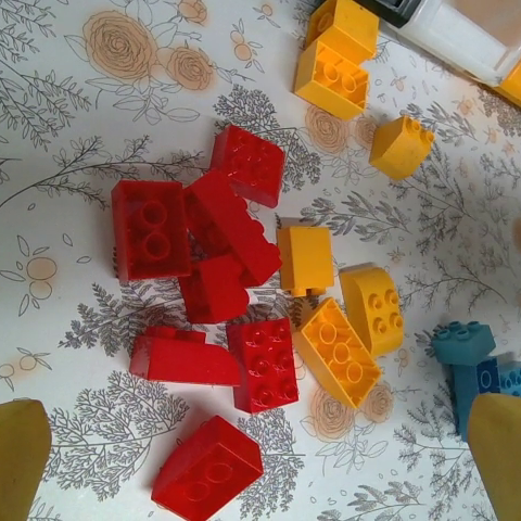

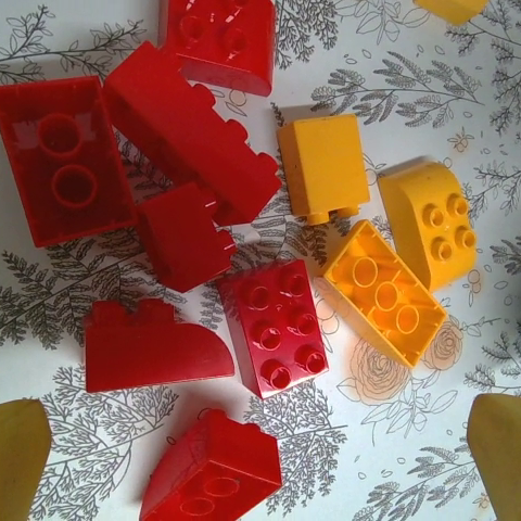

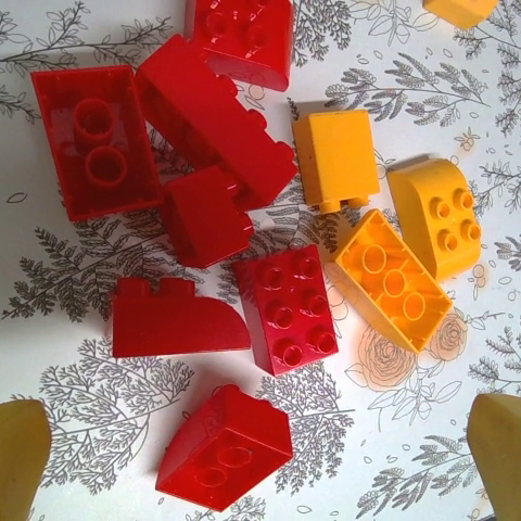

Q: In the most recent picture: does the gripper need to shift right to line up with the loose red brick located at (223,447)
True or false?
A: False
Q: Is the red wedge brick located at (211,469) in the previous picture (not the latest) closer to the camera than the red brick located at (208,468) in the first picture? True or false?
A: True
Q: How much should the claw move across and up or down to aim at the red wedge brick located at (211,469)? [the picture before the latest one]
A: 1 in to the left, 2 in down
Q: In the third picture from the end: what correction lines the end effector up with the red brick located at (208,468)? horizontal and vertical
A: 1 in to the left, 4 in down
